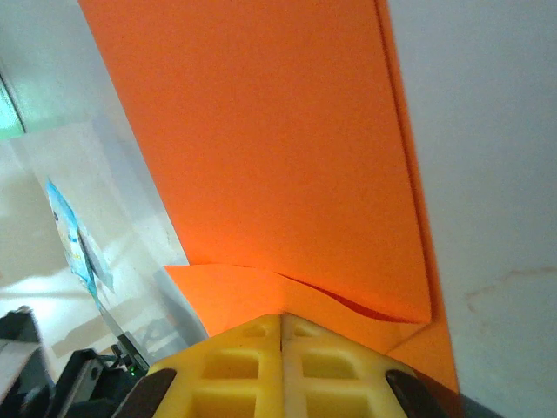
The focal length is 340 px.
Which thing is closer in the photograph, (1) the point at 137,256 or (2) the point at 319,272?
(2) the point at 319,272

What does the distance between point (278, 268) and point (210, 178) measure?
0.031 m

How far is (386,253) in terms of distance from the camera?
58 millimetres

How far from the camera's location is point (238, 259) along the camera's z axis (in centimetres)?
10.1

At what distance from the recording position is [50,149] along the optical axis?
316mm

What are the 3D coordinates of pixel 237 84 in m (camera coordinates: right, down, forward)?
(-0.008, -0.026, 0.070)

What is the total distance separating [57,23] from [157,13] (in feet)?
0.319

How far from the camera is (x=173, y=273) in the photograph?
0.137 metres

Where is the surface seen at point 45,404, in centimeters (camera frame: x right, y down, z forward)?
(-10.1, 8.6, 14.9)

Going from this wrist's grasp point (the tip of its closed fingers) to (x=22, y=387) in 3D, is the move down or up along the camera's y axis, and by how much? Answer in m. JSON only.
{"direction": "down", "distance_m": 0.030}

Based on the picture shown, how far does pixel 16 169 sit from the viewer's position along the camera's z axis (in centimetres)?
57.3

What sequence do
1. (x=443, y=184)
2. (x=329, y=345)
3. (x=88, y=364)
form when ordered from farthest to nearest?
1. (x=88, y=364)
2. (x=329, y=345)
3. (x=443, y=184)

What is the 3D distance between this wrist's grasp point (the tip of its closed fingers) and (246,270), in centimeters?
1.9

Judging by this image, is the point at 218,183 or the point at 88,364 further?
the point at 88,364

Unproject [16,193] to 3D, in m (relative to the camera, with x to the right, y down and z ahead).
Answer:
(-0.445, -0.026, 0.578)

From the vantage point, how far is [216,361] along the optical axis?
0.071 m

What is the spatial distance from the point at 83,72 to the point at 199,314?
11.4cm

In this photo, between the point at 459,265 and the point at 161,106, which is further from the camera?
the point at 161,106

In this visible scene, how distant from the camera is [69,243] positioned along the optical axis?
1.399ft

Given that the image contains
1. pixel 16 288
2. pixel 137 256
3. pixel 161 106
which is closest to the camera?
pixel 161 106

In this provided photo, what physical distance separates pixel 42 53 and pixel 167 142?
143 millimetres

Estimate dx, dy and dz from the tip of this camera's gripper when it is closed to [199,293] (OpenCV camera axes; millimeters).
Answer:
(-31, -2, 35)

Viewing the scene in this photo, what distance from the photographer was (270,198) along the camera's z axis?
7.8 centimetres

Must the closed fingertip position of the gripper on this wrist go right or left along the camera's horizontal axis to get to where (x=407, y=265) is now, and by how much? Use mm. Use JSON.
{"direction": "right", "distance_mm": 20}

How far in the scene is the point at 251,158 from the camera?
0.077 metres

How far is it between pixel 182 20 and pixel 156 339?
28.4 cm

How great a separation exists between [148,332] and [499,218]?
1.067 ft
